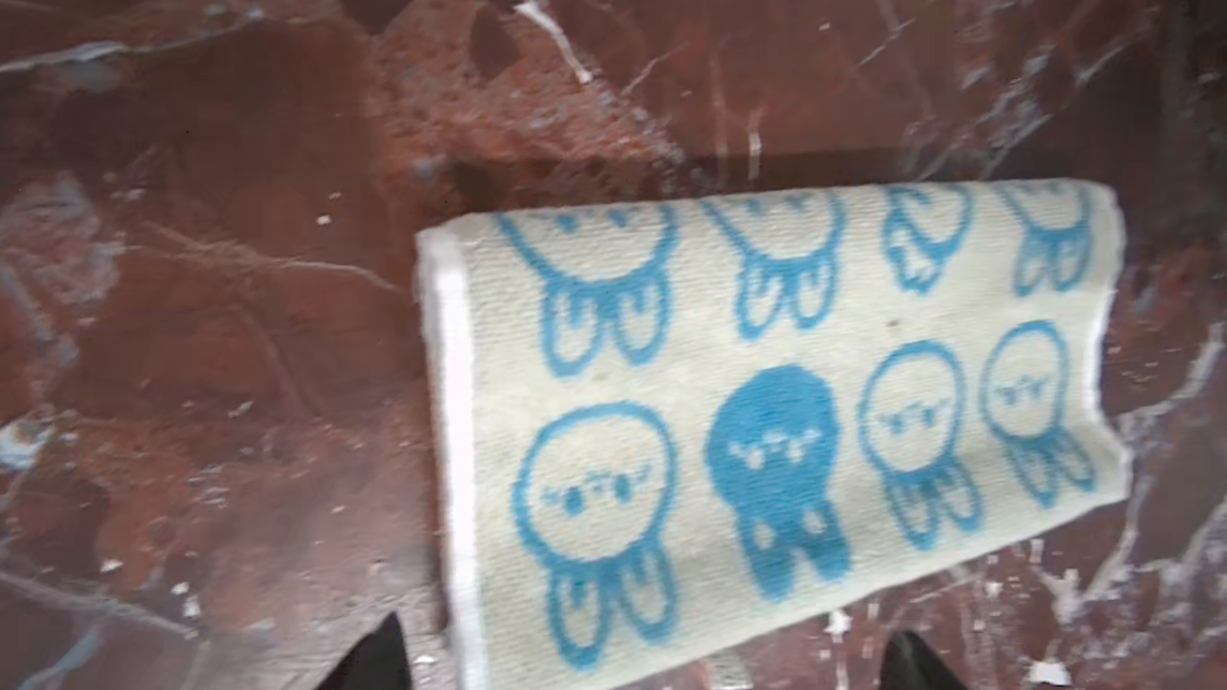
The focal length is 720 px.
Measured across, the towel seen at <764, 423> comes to 12 cm.
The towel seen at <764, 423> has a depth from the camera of 23 cm.
